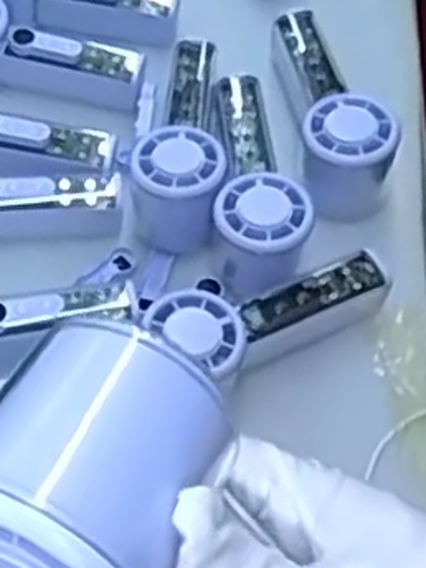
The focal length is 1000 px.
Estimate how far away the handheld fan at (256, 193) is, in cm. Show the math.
Endpoints: (248, 74), (248, 301)
Real size ≈ 14.3 cm
Size in the image = 301 - 74 = 227 px
Distance from the camera = focal length * real size / size in the image = 1000 * 14.3 / 227 = 63.0 cm
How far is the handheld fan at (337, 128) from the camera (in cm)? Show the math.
Endpoints: (305, 9), (361, 220)
Real size ≈ 14.3 cm
Size in the image = sqrt((361 - 305)^2 + (220 - 9)^2) = 218 px
Distance from the camera = focal length * real size / size in the image = 1000 * 14.3 / 218 = 65.6 cm
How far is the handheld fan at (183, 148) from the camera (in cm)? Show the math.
Endpoints: (180, 41), (179, 256)
Real size ≈ 13.9 cm
Size in the image = sqrt((180 - 179)^2 + (256 - 41)^2) = 215 px
Distance from the camera = focal length * real size / size in the image = 1000 * 13.9 / 215 = 64.7 cm
